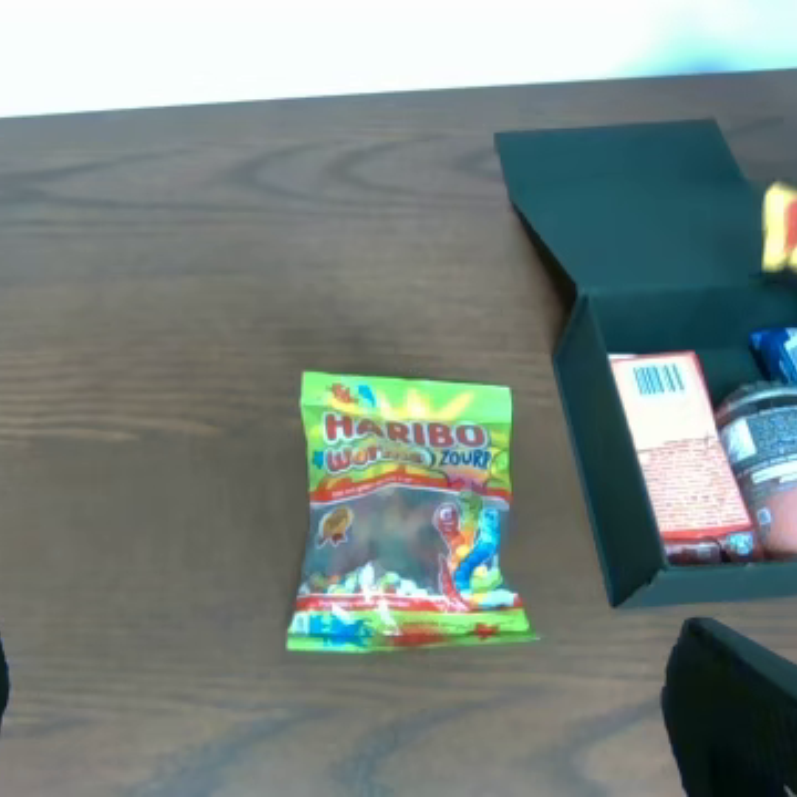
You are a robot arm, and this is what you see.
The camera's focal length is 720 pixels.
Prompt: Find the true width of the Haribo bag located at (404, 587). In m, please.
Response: 0.124m

